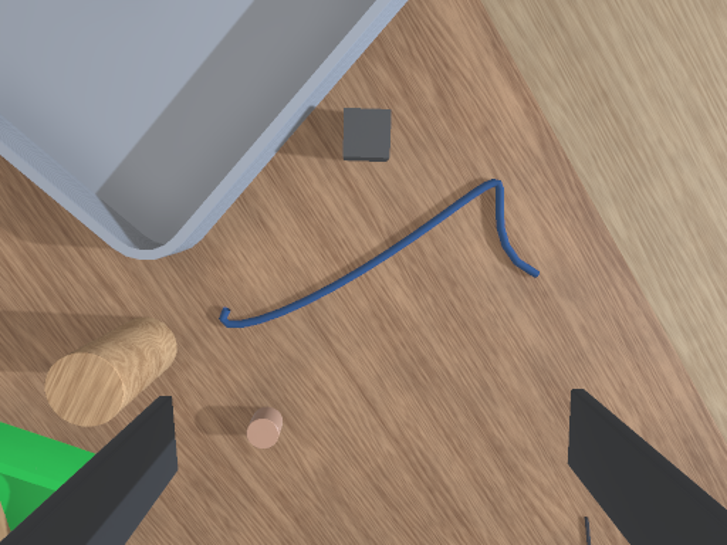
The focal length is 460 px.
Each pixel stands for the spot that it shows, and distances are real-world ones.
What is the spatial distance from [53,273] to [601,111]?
3.313 feet

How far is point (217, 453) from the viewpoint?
36.9cm

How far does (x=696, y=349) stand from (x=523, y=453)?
3.006 ft

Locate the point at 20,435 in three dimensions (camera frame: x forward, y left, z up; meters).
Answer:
(0.355, 0.266, -0.126)

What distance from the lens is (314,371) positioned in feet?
1.180

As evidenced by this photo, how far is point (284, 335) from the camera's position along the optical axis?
0.355 metres

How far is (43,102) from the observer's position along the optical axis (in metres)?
0.322

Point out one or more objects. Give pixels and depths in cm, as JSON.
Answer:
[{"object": "cylinder", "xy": [110, 372], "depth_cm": 27.0}, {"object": "block", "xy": [367, 134], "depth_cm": 30.3}]

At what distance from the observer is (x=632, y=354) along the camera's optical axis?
363 mm

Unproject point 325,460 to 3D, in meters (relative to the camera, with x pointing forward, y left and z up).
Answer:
(0.372, 0.031, -0.152)

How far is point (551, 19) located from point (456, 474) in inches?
36.39

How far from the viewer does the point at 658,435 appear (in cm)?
37.5

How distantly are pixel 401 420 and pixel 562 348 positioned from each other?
0.140m

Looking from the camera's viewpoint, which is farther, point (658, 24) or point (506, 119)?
point (658, 24)

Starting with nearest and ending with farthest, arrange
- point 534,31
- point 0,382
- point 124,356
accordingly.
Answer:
point 124,356 < point 0,382 < point 534,31

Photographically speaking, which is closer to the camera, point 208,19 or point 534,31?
point 208,19

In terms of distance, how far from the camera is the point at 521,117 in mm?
333

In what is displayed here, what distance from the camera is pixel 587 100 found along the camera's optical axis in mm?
952
